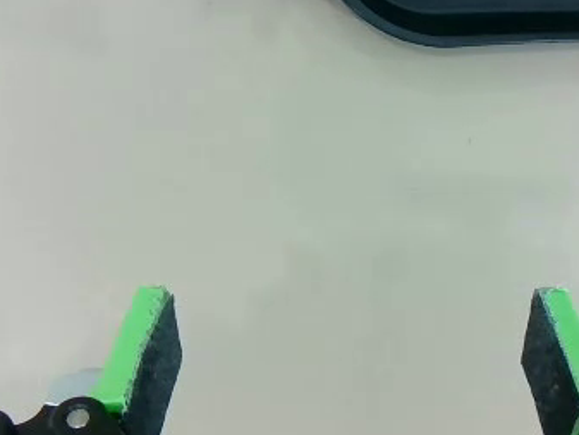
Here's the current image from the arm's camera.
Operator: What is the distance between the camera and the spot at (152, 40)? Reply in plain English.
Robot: Roughly 9.7 in.
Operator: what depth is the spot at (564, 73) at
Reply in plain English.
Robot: Its depth is about 11.0 in.
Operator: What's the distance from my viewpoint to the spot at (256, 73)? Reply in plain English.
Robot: I'd say 10.1 in.
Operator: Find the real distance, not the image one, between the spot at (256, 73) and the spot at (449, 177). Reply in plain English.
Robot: Looks like 4.0 in.
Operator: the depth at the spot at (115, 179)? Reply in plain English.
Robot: Looks like 10.2 in.
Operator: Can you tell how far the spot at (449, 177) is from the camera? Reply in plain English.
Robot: 11.2 in.
